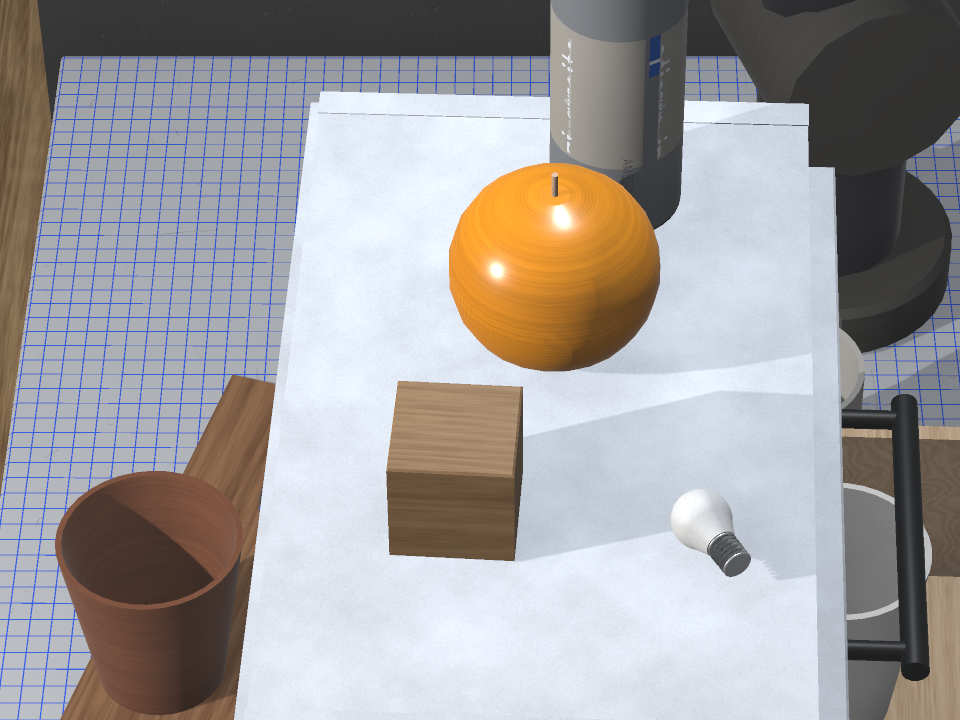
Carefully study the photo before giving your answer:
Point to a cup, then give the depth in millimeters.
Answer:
(147,564), 1875 millimeters

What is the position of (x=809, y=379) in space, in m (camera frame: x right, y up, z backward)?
(0.127, -0.008, -1.451)

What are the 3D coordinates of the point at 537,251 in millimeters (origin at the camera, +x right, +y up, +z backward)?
(21, 40, -1404)

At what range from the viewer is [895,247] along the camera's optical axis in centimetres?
204.3

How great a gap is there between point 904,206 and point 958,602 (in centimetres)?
40.6

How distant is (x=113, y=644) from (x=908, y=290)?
488 mm

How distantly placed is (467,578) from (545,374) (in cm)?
11.0

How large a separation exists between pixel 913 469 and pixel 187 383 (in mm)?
613

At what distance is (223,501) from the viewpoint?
1830 millimetres

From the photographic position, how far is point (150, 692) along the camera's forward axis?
1.840 m

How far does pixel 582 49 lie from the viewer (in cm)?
144.0

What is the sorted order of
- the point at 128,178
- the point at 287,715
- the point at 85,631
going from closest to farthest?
the point at 287,715 → the point at 85,631 → the point at 128,178

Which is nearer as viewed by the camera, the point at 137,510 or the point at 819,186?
the point at 819,186

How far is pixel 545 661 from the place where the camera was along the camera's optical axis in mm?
1351

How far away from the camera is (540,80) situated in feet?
7.212

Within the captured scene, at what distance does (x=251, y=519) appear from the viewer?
1.950 m

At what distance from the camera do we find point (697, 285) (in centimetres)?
148.9

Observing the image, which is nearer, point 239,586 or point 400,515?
point 400,515
